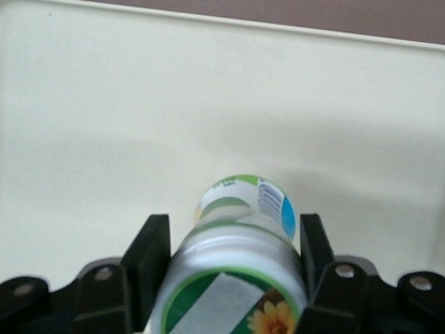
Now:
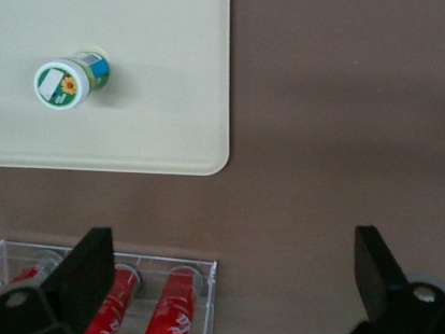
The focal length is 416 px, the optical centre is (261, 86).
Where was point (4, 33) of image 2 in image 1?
[94, 119]
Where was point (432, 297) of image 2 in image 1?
on the gripper
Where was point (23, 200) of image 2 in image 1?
out of view
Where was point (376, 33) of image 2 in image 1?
out of view
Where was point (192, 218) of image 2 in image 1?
out of view
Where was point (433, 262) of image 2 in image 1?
out of view
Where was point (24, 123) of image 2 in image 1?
hidden
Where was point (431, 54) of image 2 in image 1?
out of view
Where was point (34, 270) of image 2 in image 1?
out of view
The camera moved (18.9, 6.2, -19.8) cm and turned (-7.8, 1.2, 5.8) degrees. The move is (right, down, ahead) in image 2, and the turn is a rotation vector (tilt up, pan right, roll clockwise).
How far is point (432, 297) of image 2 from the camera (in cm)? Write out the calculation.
Match in image 1: it moves with the camera, so can't triangulate
Estimated depth ≈ 9.3 cm
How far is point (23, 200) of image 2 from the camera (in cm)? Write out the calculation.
Match in image 1: out of view, so can't triangulate
Estimated depth ≈ 58.0 cm
